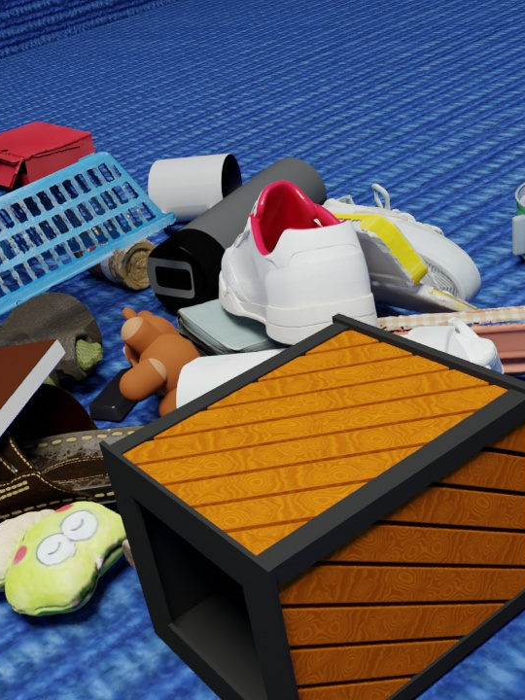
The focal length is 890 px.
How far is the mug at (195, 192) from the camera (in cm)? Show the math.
Opposite edges: (147, 184), (241, 184)
Real size across the line of sight ≈ 11.7 cm
Apparent size = 241 − 147 = 94 px
Distance from the camera = focal length × real size / apparent size = 890 × 11.7 / 94 = 110.8 cm
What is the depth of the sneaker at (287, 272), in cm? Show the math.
Opposite edges: (286, 180), (286, 344)
Real size across the line of sight ≈ 12.9 cm
Apparent size = 344 − 180 = 164 px
Distance from the camera = focal length × real size / apparent size = 890 × 12.9 / 164 = 70.0 cm
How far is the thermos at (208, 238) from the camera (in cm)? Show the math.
Opposite edges: (155, 293), (320, 175)
Real size across the line of sight ≈ 21.6 cm
Apparent size = √((320 − 155)² + (293 − 175)²) = 203 px
Distance from the camera = focal length × real size / apparent size = 890 × 21.6 / 203 = 94.7 cm
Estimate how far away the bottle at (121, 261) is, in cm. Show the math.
Opposite edges: (88, 269), (147, 269)
Real size across the line of sight ≈ 6.6 cm
Apparent size = 147 − 88 = 59 px
Distance from the camera = focal length × real size / apparent size = 890 × 6.6 / 59 = 99.6 cm
